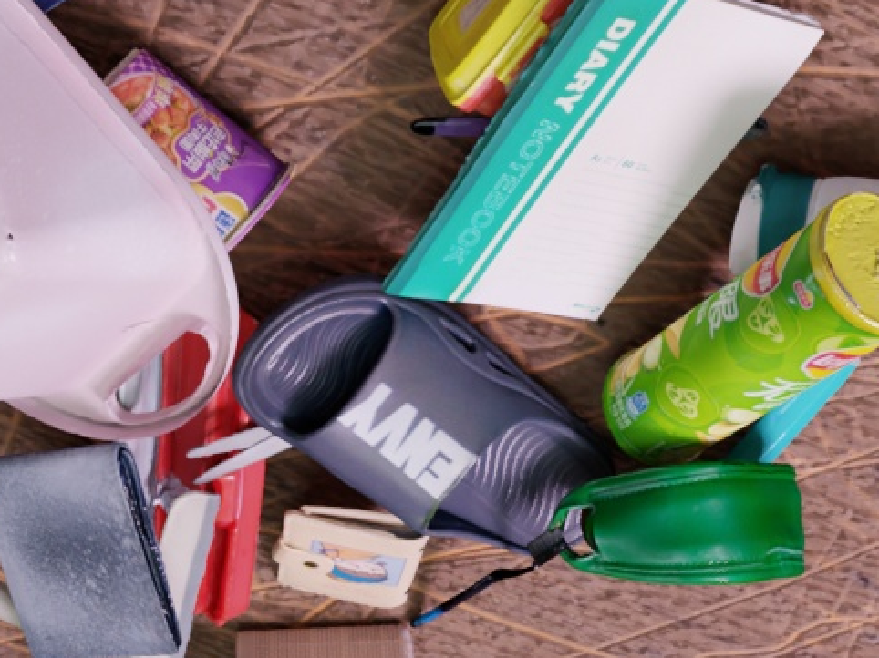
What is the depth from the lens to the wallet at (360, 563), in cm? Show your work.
Edge pixels: (279, 537), (417, 569)
True span across the view ≈ 8.4 cm
Span in pixels = √((417 - 279)² + (569 - 537)²) = 142 px
Focal length ≈ 1670 px
Distance = focal length · true span / span in pixels = 1670 · 8.4 / 142 = 98.8 cm
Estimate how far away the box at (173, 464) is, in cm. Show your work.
Edge pixels: (197, 335), (213, 622)
True span across the view ≈ 16.1 cm
Span in pixels = √((213 - 197)² + (622 - 335)²) = 287 px
Distance = focal length · true span / span in pixels = 1670 · 16.1 / 287 = 93.7 cm
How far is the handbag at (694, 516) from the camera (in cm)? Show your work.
Edge pixels: (554, 522), (803, 522)
True span across the view ≈ 14.2 cm
Span in pixels = 803 - 554 = 249 px
Distance = focal length · true span / span in pixels = 1670 · 14.2 / 249 = 95.2 cm
